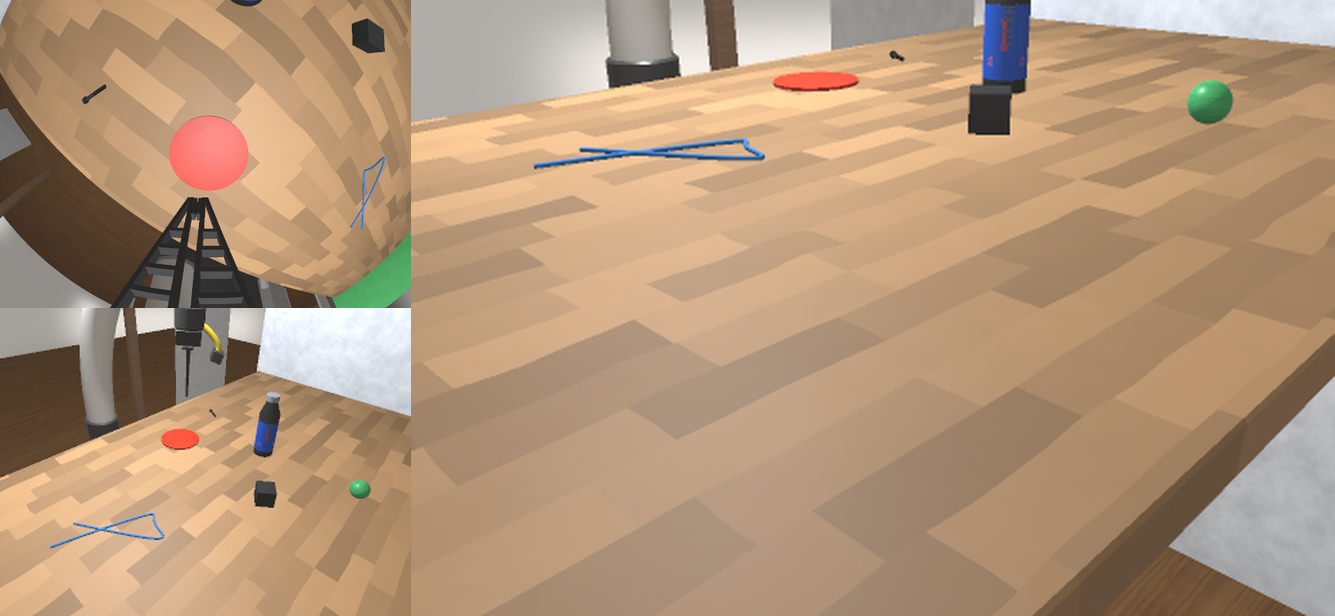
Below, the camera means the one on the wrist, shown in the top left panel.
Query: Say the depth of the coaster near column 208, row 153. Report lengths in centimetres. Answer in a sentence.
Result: The coaster near column 208, row 153 sits 21.9 cm from the camera.
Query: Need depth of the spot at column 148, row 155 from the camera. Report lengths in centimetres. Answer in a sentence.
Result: Measured from the camera, the spot at column 148, row 155 is 22.7 cm away.
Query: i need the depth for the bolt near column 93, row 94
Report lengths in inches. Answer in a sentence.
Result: The bolt near column 93, row 94 lies at roughly 7.6 in from the camera.
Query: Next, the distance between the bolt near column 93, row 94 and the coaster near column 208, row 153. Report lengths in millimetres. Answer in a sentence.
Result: Between the bolt near column 93, row 94 and the coaster near column 208, row 153, the distance is 174 mm.
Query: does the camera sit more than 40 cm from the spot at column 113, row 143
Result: Nope.
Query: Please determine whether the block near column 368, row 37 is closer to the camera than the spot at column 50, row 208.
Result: Yep.
